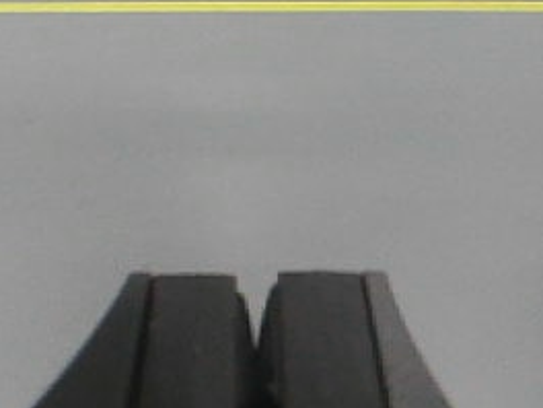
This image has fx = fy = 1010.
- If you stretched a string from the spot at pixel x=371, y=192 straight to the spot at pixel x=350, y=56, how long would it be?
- 51 cm
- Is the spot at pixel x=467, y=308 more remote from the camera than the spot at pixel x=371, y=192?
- No
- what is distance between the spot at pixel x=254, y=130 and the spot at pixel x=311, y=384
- 179 cm
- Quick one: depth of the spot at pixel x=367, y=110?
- 195 cm
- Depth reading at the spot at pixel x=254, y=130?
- 190 cm
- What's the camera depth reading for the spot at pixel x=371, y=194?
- 171 cm
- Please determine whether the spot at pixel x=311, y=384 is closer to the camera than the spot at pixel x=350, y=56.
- Yes
